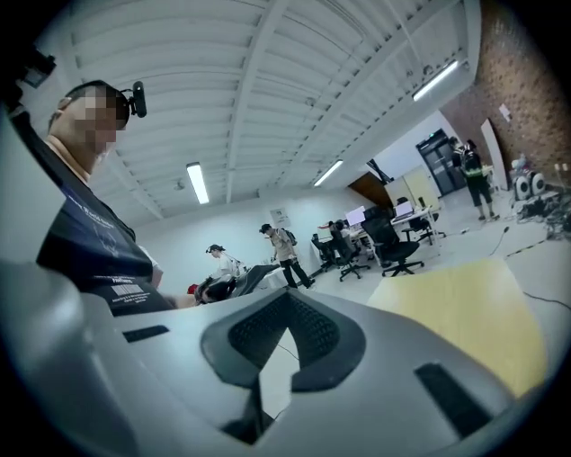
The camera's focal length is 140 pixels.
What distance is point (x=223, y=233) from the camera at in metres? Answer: Seen from the camera, point (x=223, y=233) lies at a depth of 3.07 m.
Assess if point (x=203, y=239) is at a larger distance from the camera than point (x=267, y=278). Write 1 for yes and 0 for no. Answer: 1
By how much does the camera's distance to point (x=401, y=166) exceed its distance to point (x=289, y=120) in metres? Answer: The depth gap between point (x=289, y=120) and the farther point (x=401, y=166) is 3.19 m.
